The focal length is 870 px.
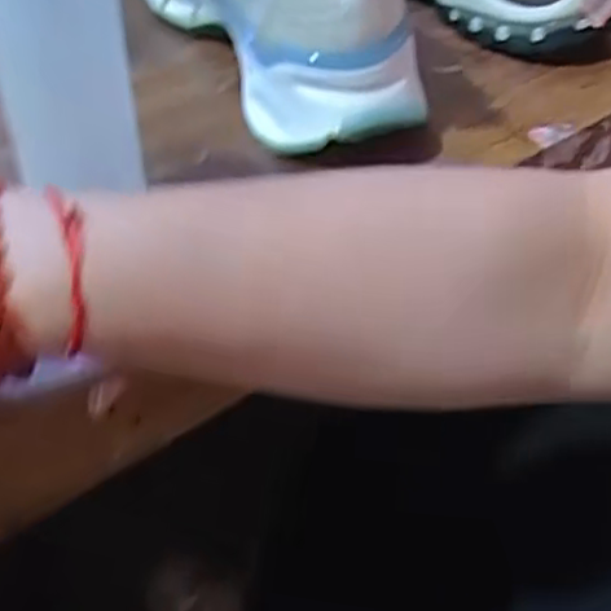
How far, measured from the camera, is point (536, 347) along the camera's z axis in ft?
1.004

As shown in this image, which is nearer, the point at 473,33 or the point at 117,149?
the point at 117,149

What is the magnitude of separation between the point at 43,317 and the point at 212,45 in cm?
28.4

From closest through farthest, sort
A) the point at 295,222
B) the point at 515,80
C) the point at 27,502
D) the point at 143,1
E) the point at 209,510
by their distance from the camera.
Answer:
the point at 295,222 < the point at 27,502 < the point at 515,80 < the point at 143,1 < the point at 209,510

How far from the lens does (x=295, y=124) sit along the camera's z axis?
16.22 inches

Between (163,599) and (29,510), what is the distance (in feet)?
2.150

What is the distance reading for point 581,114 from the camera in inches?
18.15

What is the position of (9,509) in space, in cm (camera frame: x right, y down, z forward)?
(-10.9, 7.5, 32.9)

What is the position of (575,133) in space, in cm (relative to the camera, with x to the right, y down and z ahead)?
(14.4, -9.2, 45.4)

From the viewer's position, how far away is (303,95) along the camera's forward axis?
1.320 ft

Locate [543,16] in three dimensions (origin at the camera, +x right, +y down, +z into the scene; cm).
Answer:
(13.7, -16.6, 48.9)

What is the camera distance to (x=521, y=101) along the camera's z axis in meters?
0.468

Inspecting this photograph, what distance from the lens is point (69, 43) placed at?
30.9cm

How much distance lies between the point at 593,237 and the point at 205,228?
0.432 feet

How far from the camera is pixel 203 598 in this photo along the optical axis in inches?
37.81

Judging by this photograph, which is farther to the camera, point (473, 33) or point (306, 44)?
point (473, 33)

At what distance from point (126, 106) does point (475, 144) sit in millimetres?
194

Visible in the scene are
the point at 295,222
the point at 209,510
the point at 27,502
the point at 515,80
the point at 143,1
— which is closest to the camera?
the point at 295,222

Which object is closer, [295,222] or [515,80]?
[295,222]

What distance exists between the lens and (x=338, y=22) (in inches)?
15.08

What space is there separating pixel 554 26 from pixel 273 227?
0.927 feet

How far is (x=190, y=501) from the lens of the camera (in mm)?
802

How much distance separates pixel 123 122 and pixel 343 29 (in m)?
0.114
